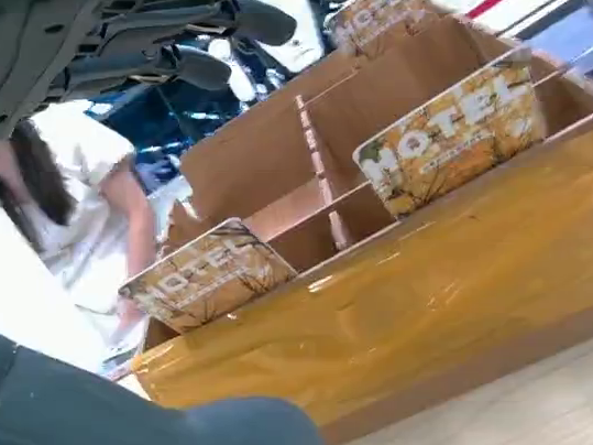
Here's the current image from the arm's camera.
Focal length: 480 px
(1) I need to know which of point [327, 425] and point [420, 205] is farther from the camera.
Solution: point [327, 425]
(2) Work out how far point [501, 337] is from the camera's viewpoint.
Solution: 16.5 cm
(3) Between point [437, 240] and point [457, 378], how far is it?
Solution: 5.3 cm
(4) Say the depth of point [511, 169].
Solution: 14.7 cm
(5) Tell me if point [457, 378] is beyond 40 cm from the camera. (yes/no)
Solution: no
